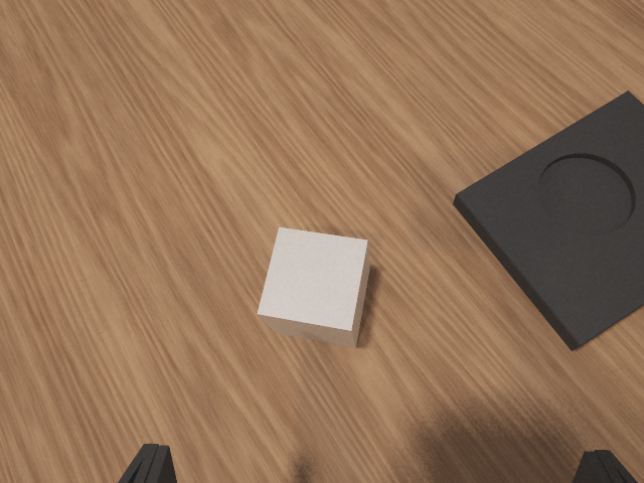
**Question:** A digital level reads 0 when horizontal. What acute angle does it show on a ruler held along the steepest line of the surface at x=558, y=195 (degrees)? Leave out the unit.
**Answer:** 0

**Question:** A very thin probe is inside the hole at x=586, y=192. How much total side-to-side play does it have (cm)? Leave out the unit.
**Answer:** 3.9

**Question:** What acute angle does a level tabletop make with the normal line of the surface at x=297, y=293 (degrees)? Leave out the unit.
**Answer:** 90

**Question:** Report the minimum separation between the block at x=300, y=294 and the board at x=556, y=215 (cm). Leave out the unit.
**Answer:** 4.8

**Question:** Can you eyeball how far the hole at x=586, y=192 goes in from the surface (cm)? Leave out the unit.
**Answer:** 0.4

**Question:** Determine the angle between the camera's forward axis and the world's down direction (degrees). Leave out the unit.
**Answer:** 23

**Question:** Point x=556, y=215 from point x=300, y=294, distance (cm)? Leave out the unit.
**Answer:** 11.5

